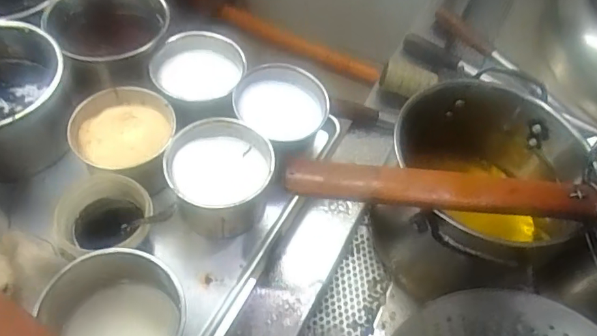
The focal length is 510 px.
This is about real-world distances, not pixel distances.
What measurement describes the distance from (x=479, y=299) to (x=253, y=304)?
26.7cm

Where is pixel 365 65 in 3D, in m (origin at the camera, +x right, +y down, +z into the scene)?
(0.252, -0.387, 1.906)

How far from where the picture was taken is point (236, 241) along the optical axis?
0.62 m

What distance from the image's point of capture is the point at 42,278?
20.79 inches

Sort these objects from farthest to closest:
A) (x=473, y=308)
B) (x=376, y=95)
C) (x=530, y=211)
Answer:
(x=376, y=95)
(x=473, y=308)
(x=530, y=211)

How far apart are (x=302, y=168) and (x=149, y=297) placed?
8.53 inches

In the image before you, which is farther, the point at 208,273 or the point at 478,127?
the point at 478,127

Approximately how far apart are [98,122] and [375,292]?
422 mm

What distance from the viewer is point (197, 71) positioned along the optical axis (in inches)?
29.60

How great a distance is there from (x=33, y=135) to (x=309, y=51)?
1435 mm

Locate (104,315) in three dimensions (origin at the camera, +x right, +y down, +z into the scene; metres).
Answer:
(-0.208, 0.159, 0.544)

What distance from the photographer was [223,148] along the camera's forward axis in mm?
628

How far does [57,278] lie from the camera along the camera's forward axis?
51.2 cm

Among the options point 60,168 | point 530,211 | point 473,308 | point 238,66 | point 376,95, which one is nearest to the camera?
point 530,211

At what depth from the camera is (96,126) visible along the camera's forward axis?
0.62 meters

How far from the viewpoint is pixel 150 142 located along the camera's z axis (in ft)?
2.00

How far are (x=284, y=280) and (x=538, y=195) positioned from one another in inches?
12.43

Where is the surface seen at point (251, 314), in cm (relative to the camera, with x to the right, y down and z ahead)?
(-5.8, 17.9, 61.8)

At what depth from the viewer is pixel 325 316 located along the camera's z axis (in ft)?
2.16

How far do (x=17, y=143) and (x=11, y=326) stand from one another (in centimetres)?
38.3

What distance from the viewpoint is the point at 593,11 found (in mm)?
964

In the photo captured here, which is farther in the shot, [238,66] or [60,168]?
[238,66]

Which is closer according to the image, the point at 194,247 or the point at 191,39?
the point at 194,247
